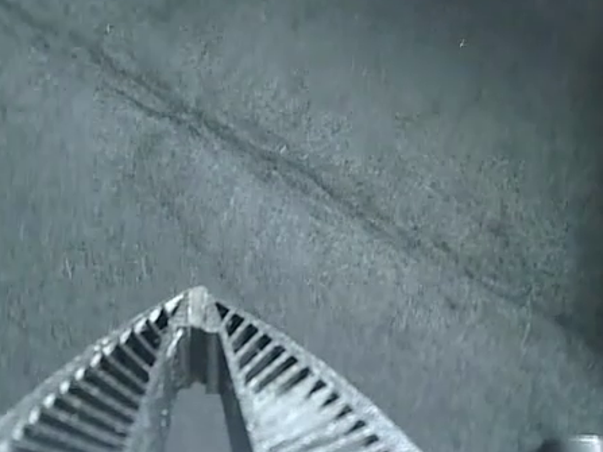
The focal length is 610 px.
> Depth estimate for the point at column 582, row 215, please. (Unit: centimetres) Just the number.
21.6
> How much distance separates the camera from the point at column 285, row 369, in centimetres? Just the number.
10.2
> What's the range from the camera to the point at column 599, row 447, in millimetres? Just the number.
177
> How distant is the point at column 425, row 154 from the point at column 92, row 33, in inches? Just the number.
4.3
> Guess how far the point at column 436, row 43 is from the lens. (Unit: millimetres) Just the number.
222
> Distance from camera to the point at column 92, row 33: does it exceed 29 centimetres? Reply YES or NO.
NO
